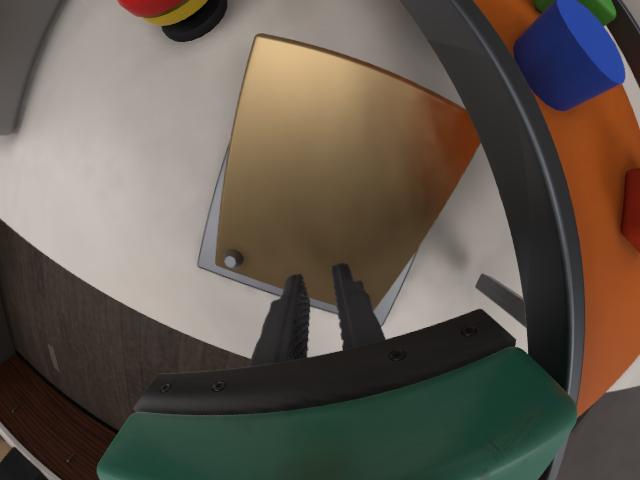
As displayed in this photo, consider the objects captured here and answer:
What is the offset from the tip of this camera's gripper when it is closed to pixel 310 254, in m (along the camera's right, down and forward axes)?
(-0.008, -0.020, 0.032)

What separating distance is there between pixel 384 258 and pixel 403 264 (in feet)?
0.057

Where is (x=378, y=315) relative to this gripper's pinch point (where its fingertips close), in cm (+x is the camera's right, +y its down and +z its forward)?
(5.8, 4.5, 7.4)

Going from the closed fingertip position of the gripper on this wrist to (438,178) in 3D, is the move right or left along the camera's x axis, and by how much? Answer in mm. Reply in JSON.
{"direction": "right", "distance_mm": 79}

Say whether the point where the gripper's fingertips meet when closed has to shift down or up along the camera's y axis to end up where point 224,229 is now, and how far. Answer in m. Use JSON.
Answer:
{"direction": "up", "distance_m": 0.040}

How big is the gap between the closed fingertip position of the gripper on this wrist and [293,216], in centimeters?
5.4

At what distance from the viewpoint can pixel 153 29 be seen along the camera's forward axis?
0.190 metres

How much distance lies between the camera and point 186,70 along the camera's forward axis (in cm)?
20.6

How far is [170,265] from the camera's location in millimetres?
251

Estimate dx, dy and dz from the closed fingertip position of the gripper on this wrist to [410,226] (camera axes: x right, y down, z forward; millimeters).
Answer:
(66, -41, 6)

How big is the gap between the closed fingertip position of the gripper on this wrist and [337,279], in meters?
0.032

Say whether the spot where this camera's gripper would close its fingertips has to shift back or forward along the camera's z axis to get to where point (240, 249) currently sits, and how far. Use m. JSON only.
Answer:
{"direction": "forward", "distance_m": 0.039}

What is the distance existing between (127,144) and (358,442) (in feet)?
1.025

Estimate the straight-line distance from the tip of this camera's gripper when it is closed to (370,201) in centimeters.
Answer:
6.7

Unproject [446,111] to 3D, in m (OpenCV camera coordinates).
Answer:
(0.078, -0.079, 0.138)

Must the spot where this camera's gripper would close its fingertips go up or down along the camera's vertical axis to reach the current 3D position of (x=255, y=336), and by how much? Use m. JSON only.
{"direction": "down", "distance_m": 0.073}

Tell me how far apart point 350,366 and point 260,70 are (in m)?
0.162

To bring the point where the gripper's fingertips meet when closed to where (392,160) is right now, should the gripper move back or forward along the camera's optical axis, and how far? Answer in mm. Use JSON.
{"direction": "back", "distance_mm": 21}

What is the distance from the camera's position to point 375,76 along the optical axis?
133mm

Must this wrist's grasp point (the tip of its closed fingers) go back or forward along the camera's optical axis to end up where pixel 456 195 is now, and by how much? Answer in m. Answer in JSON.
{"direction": "forward", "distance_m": 0.054}
